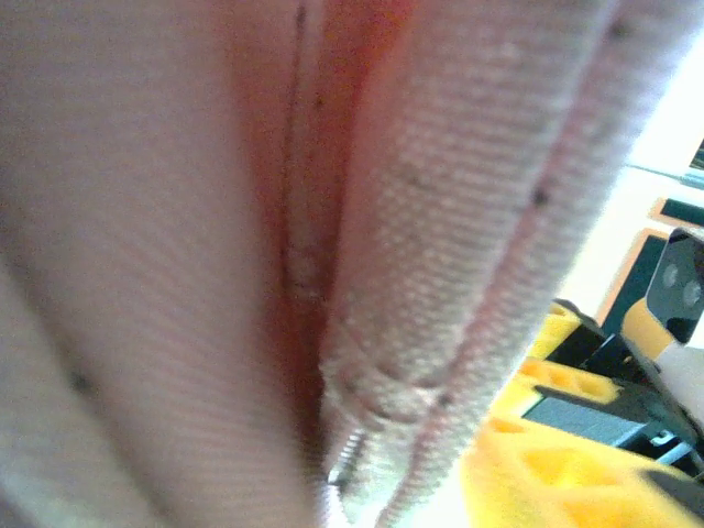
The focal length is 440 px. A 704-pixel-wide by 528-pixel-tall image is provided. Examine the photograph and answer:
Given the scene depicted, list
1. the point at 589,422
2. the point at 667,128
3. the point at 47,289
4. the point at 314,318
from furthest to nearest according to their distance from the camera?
the point at 667,128, the point at 589,422, the point at 314,318, the point at 47,289

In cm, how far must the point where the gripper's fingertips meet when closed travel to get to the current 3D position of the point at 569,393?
10.5

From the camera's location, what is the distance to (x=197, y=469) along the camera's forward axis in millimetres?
61

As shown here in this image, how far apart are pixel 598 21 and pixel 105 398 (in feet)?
0.232

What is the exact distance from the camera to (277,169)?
6.8 centimetres

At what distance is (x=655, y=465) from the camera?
0.067 meters

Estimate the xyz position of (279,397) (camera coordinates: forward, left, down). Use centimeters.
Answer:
(7.0, 1.1, 2.1)

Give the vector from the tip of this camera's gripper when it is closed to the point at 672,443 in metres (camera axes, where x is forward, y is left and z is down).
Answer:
(0.064, -0.117, 0.031)

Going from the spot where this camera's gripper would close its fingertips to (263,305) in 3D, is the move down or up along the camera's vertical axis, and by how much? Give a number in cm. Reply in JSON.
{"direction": "up", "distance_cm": 2.8}

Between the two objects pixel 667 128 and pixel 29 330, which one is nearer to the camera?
pixel 29 330

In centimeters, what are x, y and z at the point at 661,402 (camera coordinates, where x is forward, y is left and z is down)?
(16.6, -12.0, 5.2)

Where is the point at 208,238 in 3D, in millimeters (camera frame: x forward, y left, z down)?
(60, 20, -4)

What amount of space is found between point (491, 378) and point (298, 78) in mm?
52

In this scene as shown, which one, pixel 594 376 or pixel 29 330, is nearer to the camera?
pixel 29 330

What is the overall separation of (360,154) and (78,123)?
0.111ft

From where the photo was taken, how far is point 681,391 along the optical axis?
0.188 m

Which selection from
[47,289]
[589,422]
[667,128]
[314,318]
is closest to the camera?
[47,289]

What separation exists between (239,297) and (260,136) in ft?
0.080

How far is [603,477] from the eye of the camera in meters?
0.064

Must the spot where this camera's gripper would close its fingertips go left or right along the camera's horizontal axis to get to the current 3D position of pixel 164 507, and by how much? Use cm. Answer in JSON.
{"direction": "left", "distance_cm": 2.7}

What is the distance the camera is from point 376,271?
6.1 cm

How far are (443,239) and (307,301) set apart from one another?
0.030 meters

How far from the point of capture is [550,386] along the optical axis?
0.162 metres

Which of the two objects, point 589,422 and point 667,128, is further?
point 667,128

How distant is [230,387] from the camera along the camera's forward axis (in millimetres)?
64

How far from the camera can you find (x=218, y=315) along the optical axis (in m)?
0.063
